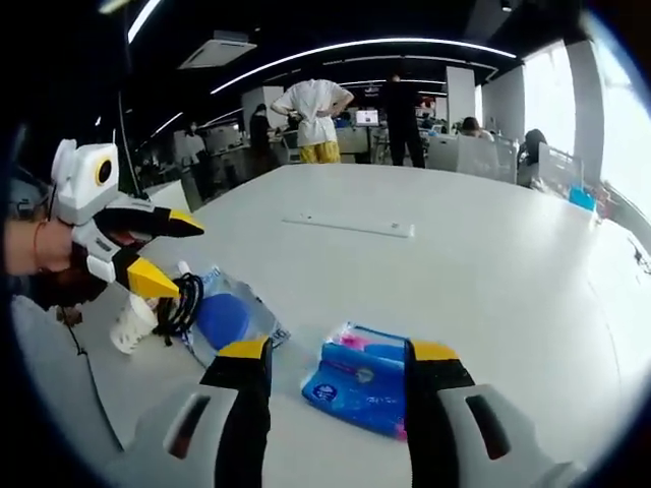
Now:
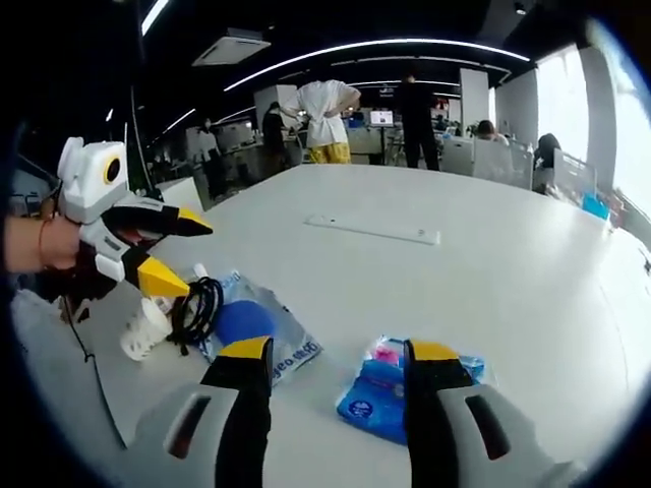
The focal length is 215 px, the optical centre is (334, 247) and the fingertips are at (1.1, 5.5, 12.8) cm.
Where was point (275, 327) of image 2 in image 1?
[249, 317]
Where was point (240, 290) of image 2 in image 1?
[219, 284]
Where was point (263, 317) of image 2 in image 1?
[239, 308]
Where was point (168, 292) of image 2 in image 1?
[157, 292]
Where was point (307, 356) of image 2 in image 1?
[276, 342]
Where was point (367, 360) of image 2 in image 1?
[327, 343]
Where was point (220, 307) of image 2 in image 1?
[200, 300]
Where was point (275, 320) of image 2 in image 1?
[249, 311]
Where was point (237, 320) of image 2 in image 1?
[215, 312]
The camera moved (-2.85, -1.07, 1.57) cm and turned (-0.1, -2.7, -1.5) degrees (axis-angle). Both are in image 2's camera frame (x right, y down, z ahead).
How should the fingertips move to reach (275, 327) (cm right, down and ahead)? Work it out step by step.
In image 1: (249, 317)
Lens distortion: too large to triangulate
Estimated depth ≈ 24.6 cm
Right of the camera ≈ -7.4 cm
Down from the camera ≈ 10.0 cm
Offset = (right, down, depth) − fingertips = (-7.4, 10.0, 24.6) − (1.1, 5.5, 12.8) = (-8.5, 4.5, 11.8) cm
Between the fingers? no
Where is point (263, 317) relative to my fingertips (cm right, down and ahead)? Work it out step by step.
In image 1: (239, 308)
Lens distortion: too large to triangulate
Estimated depth ≈ 25.8 cm
Right of the camera ≈ -9.2 cm
Down from the camera ≈ 9.2 cm
Offset = (right, down, depth) − fingertips = (-9.2, 9.2, 25.8) − (1.1, 5.5, 12.8) = (-10.3, 3.7, 13.0) cm
Between the fingers? no
